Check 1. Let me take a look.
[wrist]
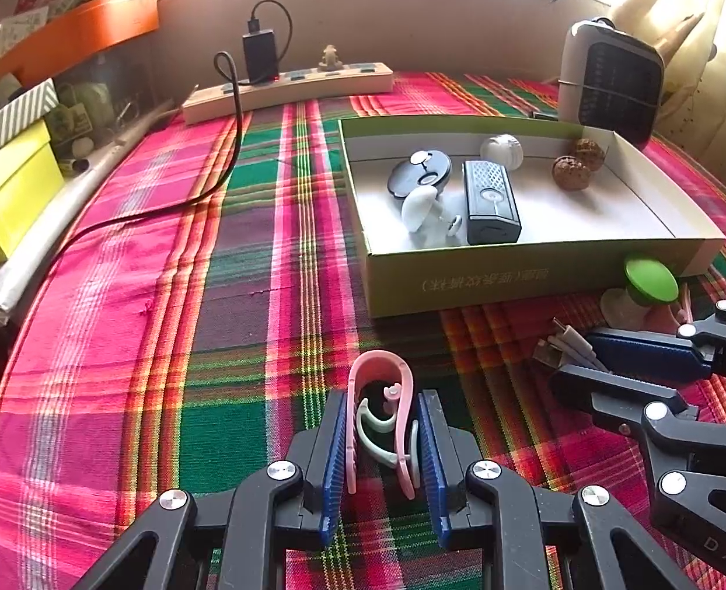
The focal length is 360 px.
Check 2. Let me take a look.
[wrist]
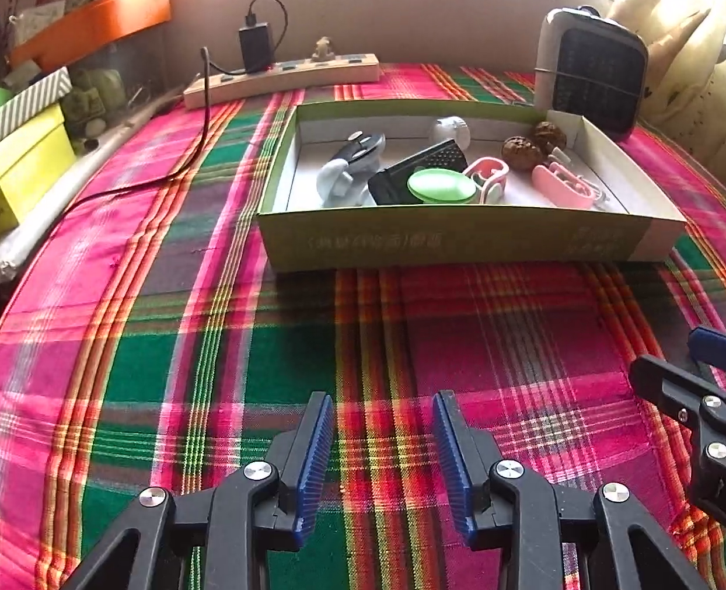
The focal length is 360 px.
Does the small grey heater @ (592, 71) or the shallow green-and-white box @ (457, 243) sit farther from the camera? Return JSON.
{"estimate": "small grey heater"}

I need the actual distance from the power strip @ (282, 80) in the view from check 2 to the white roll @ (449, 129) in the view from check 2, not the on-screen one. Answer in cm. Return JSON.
{"estimate_cm": 26.4}

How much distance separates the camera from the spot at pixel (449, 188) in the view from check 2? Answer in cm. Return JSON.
{"estimate_cm": 15.8}

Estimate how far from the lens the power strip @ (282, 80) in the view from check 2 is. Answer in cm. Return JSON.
{"estimate_cm": 37.6}

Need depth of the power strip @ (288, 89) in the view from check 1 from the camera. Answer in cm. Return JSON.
{"estimate_cm": 35.7}

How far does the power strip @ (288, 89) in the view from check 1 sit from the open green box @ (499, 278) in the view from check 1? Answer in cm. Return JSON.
{"estimate_cm": 34.5}

